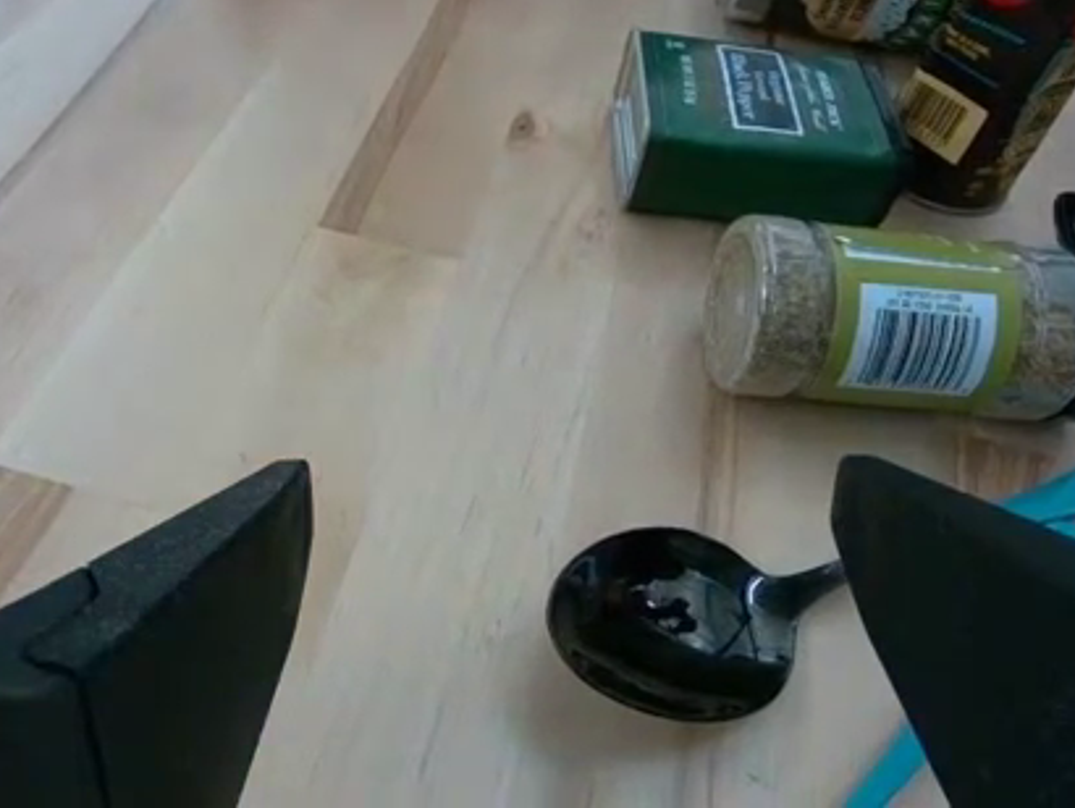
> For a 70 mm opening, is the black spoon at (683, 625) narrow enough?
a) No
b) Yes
b
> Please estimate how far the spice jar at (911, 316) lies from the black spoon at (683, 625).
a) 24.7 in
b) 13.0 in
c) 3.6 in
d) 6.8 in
c
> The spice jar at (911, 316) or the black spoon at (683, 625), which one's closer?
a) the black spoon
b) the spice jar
a
